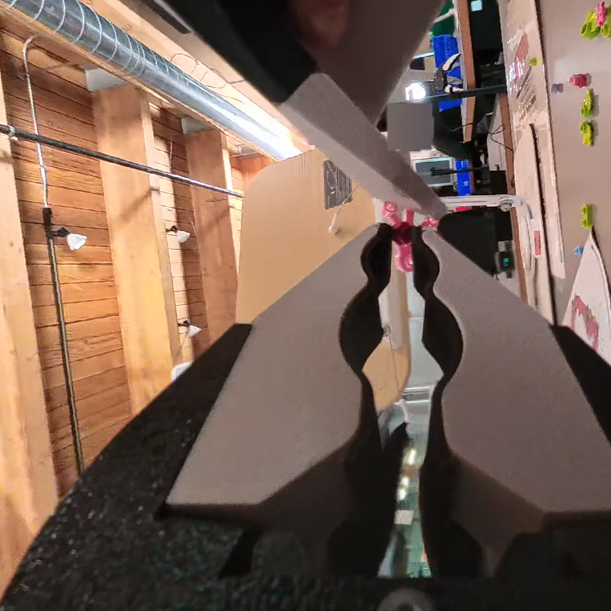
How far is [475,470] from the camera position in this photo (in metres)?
0.066

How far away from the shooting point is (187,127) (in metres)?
5.039

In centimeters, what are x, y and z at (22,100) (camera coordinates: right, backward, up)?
(-166.1, -335.5, 128.2)

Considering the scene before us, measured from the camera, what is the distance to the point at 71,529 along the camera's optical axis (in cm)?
7.0

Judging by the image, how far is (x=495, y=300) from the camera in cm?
9.6

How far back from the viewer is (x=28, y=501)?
2.787m

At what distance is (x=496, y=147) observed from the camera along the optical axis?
173.7 centimetres

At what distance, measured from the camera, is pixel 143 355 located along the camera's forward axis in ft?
13.066

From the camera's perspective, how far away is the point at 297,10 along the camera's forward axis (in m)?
0.115

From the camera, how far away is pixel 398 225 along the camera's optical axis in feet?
0.435
